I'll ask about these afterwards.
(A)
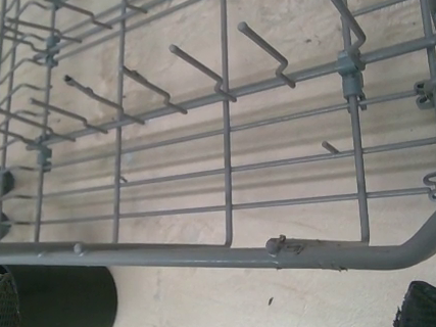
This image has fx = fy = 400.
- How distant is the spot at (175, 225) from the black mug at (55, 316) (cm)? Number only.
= 11.6
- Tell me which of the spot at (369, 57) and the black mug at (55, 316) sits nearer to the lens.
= spot at (369, 57)
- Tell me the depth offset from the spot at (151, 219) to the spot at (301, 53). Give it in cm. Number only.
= -4.8
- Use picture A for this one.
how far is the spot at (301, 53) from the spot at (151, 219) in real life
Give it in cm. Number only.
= 18.5
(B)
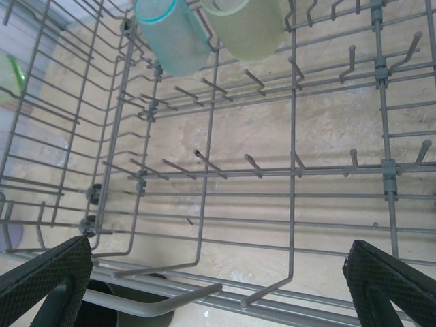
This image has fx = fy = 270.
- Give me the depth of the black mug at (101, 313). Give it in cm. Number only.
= 32.7
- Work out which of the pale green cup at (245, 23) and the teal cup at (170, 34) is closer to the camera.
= pale green cup
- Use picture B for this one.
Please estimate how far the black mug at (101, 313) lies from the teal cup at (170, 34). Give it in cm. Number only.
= 34.7
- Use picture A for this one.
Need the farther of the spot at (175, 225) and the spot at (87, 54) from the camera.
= spot at (87, 54)
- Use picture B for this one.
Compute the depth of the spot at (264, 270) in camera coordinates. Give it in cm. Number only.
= 30.6
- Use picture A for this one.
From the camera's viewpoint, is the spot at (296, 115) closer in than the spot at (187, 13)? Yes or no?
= yes
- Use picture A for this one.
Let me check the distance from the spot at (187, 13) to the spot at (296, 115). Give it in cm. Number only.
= 15.8
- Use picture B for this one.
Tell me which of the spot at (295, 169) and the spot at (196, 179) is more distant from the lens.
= spot at (196, 179)
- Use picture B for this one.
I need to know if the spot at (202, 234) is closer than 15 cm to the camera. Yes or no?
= no
